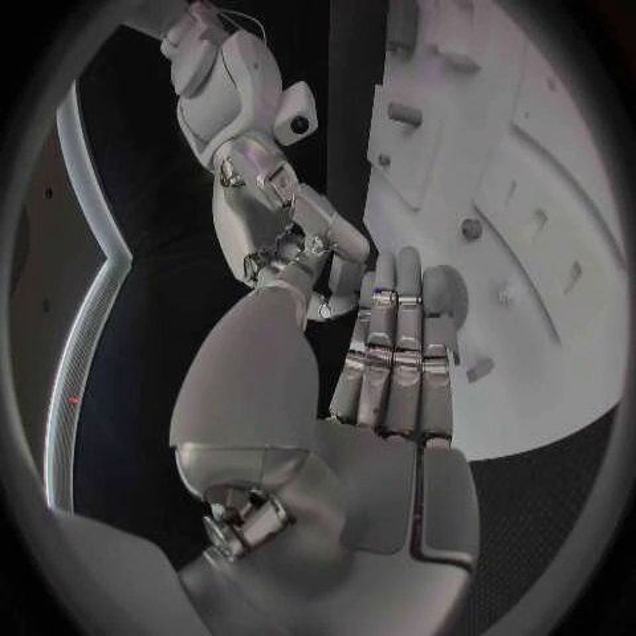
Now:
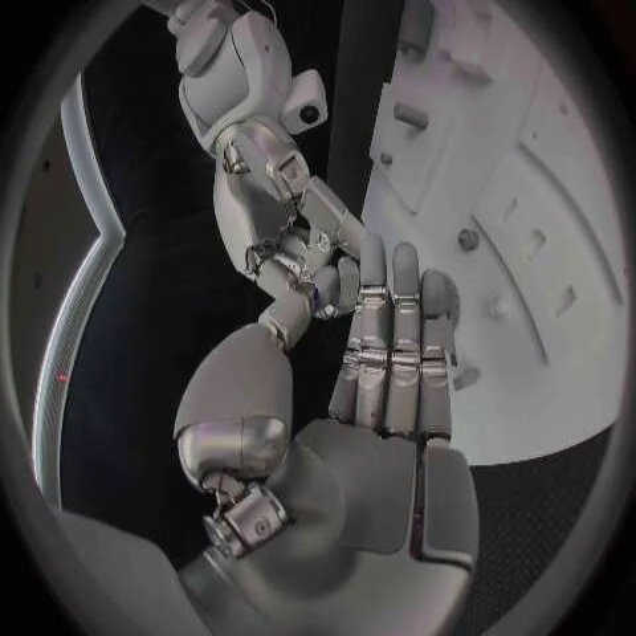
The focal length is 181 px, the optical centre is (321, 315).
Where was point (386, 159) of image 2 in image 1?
[384, 160]
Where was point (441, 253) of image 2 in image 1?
[445, 246]
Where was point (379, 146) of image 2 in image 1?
[376, 148]
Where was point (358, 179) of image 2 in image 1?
[357, 183]
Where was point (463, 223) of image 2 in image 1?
[464, 213]
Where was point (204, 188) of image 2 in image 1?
[206, 207]
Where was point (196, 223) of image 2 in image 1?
[200, 242]
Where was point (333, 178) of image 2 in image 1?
[333, 184]
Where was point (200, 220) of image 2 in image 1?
[204, 239]
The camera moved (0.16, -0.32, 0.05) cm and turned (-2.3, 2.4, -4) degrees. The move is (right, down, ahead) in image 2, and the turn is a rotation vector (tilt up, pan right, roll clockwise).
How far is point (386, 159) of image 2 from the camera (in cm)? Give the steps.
Same point in image 1: (384, 160)
Lens distortion: too large to triangulate
Depth by eye ≈ 20.3 cm
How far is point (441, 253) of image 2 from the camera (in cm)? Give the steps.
Same point in image 1: (445, 246)
Lens distortion: too large to triangulate
Depth by eye ≈ 16.5 cm
